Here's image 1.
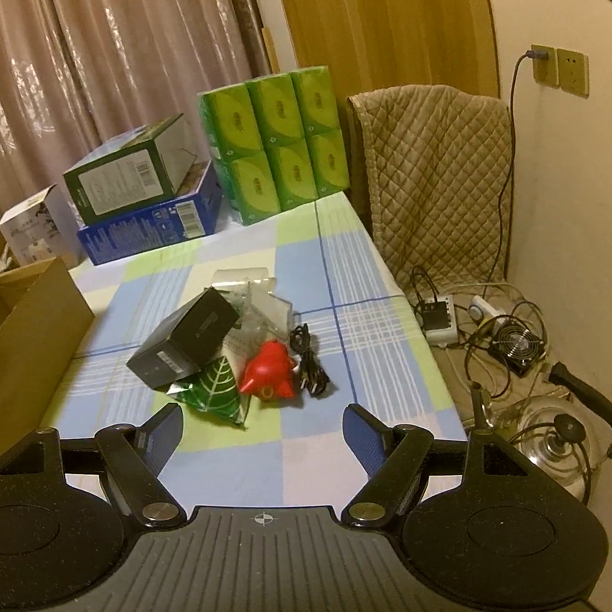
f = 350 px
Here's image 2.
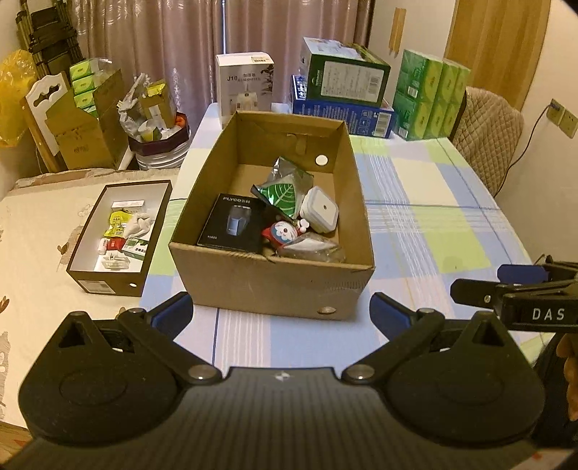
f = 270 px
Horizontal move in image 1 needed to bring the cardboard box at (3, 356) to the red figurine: right.
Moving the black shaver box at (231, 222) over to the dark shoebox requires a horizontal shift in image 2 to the left.
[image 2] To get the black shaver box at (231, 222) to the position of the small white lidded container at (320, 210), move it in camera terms 5.2 inches to the right, 0.8 inches up and 1.8 inches forward.
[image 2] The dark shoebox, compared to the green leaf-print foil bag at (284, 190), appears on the left side in the image.
